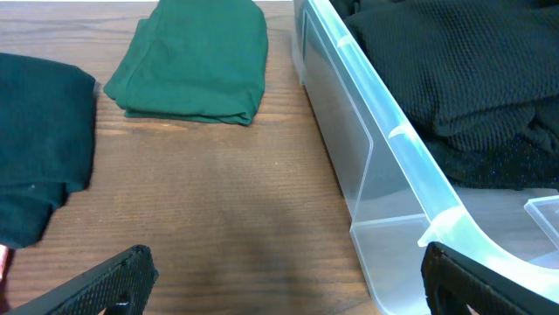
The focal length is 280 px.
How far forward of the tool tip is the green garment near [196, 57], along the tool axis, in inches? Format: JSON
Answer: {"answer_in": 11.2}
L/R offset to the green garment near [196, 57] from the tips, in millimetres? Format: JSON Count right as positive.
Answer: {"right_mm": -101}
